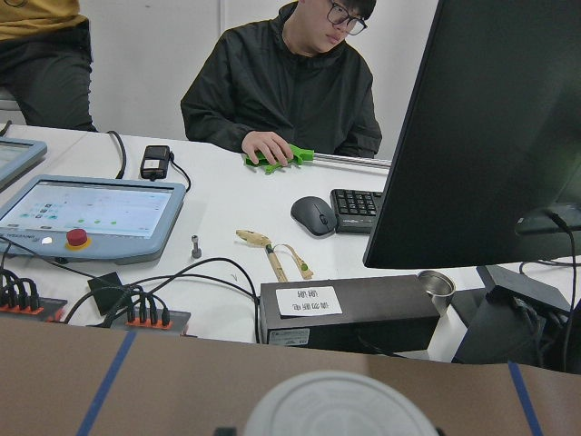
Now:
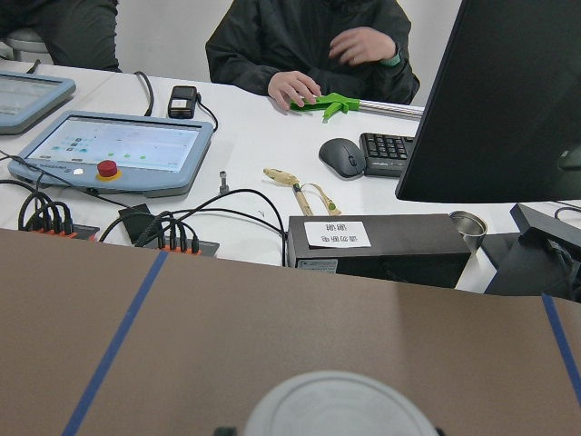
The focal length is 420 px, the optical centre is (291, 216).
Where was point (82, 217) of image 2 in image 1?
[49, 289]
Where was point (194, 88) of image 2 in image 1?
[167, 147]
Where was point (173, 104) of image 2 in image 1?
[146, 165]
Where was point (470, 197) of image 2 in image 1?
[435, 262]
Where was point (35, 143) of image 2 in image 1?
[3, 210]
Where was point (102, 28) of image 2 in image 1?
[76, 87]
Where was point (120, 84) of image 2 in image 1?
[92, 145]
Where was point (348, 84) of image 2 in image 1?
[318, 139]
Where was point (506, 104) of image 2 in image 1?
[461, 180]
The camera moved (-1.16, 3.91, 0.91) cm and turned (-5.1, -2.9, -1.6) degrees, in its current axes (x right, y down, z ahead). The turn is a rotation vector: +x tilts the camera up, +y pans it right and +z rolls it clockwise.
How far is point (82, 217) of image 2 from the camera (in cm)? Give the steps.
In image 1: (49, 289)
Lens distortion: small
Corrected for the turn = (49, 289) rotated by (5.1, 2.9, 1.6) degrees = (78, 243)
Shift in y = 243 − 217 = 26 px
Pixels from centre = 243 − 216 = 27 px
Depth = (focal length × move down − pixels from centre × move ahead) ÷ shift = (420 × 3.91 − 27 × 0.91) ÷ 26 = (1642.2 − 24.57) ÷ 26 = 1617.63 ÷ 26 = 62.2 cm
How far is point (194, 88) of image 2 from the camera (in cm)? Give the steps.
In image 1: (167, 147)
Lens distortion: small
Corrected for the turn = (167, 147) rotated by (5.1, 2.9, 1.6) degrees = (190, 106)
Shift in y = 106 − 88 = 18 px
Pixels from centre = 106 − 216 = -110 px
Depth = (focal length × move down − pixels from centre × move ahead) ÷ shift = (420 × 3.91 − (-110) × 0.91) ÷ 18 = (1642.2 − (-100.1)) ÷ 18 = 1742.3 ÷ 18 = 96.8 cm
